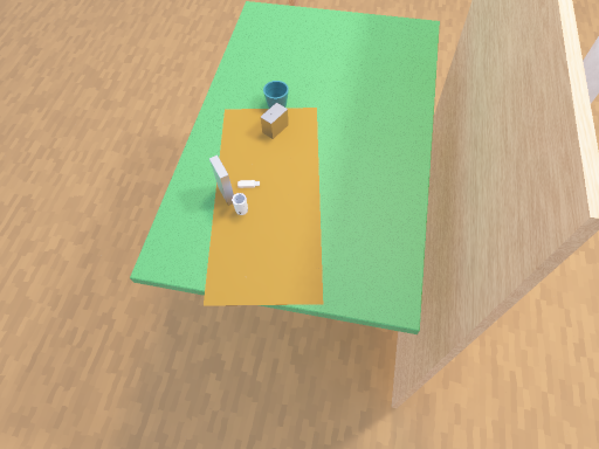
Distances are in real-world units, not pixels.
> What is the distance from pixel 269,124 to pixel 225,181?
22.7 cm.
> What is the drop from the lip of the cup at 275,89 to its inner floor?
5.0 cm.
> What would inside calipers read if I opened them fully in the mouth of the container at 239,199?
2.6 cm.
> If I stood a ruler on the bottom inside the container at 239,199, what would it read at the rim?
4.4 cm.
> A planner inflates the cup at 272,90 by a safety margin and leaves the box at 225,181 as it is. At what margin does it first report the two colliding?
26.0 cm.
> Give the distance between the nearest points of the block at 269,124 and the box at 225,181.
18.1 cm.
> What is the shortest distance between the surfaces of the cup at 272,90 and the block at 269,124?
2.0 cm.
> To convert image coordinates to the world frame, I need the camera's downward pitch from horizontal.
60°.
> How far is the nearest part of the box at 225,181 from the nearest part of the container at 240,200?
1.0 cm.
